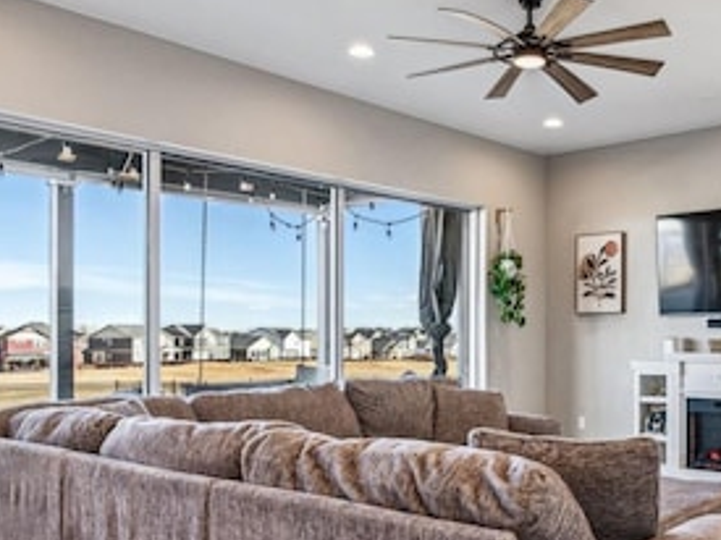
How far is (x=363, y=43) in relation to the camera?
487cm

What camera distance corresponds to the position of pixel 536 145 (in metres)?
7.11

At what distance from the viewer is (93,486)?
8.96 feet

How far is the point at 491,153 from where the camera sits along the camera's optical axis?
6.97 m

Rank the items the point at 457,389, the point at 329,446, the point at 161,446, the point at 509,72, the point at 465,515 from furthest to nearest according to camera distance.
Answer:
the point at 457,389
the point at 509,72
the point at 161,446
the point at 329,446
the point at 465,515

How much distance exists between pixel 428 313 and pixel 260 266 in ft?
5.49

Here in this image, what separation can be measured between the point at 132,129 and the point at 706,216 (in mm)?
4256

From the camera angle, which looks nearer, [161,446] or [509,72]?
[161,446]

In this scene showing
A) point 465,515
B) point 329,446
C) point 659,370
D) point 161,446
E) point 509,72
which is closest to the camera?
point 465,515

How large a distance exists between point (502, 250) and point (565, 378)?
1.40 m

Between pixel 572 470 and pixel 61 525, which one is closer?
pixel 572 470

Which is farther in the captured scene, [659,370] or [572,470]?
[659,370]

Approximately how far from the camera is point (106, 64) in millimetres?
4855

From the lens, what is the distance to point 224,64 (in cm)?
533

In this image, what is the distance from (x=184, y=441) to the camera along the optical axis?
98.3 inches

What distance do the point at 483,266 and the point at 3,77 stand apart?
3.79 metres

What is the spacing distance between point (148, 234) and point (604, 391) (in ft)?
13.4

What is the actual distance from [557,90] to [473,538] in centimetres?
446

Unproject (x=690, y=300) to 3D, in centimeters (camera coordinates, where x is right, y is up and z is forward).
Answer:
(277, -23, 609)

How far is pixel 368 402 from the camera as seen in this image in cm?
470

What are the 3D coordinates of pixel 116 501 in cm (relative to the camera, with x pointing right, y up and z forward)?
(-75, -75, 259)

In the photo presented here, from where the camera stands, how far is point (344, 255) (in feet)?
19.7

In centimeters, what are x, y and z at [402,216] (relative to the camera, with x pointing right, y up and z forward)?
(38, 43, 651)
